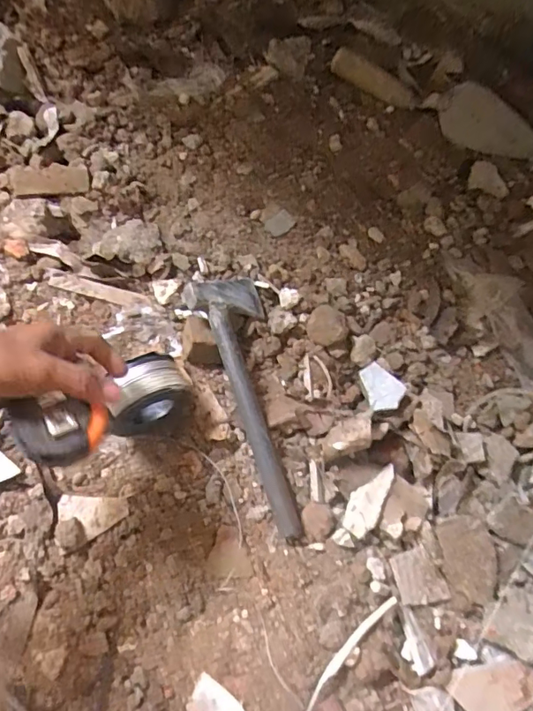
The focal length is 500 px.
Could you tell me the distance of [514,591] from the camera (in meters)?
0.508

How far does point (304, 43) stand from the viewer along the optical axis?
2.460ft

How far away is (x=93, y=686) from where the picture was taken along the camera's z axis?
425 mm

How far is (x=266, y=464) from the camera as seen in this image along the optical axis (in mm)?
487

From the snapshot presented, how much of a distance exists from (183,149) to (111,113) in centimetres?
11.5

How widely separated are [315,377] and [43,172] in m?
0.427

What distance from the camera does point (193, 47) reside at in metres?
0.733

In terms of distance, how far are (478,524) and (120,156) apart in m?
0.614

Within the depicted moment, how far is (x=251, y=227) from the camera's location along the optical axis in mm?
626

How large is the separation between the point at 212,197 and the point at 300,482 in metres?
0.374

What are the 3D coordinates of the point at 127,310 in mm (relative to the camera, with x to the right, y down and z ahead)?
(-159, -51, 572)

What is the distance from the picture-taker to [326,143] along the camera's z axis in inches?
27.25

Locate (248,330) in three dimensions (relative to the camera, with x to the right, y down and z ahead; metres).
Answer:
(-0.021, -0.029, 0.576)

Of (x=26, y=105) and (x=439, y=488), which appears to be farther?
(x=26, y=105)

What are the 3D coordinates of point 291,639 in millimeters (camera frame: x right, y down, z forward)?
(23, 255, 448)

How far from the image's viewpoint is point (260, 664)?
443 mm

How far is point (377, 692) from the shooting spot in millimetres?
447

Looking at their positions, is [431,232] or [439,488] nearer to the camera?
[439,488]

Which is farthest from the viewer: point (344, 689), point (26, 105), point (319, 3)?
point (319, 3)

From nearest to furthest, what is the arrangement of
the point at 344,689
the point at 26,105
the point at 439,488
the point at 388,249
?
the point at 344,689, the point at 439,488, the point at 388,249, the point at 26,105

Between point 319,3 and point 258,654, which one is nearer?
point 258,654

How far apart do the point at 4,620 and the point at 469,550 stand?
43.7cm

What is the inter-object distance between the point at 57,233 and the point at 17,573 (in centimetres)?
40.0
